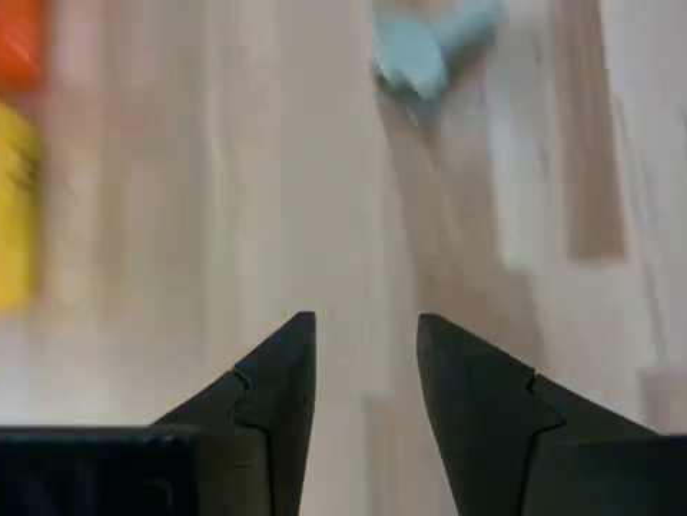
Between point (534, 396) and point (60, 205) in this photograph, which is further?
point (60, 205)

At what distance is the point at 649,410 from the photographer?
0.551 feet

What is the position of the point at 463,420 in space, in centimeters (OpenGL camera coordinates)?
(2.1, -2.9, -8.2)

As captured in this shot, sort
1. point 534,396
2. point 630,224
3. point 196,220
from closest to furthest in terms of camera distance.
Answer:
point 534,396 → point 630,224 → point 196,220

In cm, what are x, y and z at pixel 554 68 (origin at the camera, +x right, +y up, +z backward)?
(8.4, 7.6, -18.7)

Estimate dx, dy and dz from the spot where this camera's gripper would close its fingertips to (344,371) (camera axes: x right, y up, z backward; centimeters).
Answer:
(-0.7, -2.7, -8.1)

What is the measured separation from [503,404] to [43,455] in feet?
0.19

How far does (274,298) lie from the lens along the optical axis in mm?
200

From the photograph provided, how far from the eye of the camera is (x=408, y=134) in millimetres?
196

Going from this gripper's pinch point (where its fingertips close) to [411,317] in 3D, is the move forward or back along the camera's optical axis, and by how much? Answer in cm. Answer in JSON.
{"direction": "forward", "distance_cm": 7.8}

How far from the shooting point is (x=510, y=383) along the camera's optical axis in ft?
0.24

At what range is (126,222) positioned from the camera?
218 mm

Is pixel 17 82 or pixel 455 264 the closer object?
pixel 455 264

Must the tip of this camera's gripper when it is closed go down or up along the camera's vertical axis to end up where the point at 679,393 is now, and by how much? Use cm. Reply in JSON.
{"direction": "down", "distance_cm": 2.8}

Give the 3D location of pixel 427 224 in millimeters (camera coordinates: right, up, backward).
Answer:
(34, 14, -191)

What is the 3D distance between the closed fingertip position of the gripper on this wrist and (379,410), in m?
0.09

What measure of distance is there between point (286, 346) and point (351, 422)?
117mm

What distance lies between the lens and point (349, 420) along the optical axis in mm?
188

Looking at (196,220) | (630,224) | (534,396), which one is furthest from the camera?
(196,220)

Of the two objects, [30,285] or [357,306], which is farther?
[30,285]

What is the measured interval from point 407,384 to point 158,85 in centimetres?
18.1

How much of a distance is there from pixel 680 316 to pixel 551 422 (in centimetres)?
14.4

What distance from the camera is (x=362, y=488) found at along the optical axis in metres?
0.18

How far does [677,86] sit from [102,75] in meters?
0.26

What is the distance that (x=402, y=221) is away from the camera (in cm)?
19.3

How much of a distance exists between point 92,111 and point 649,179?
25.1cm

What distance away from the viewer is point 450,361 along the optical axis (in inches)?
3.40
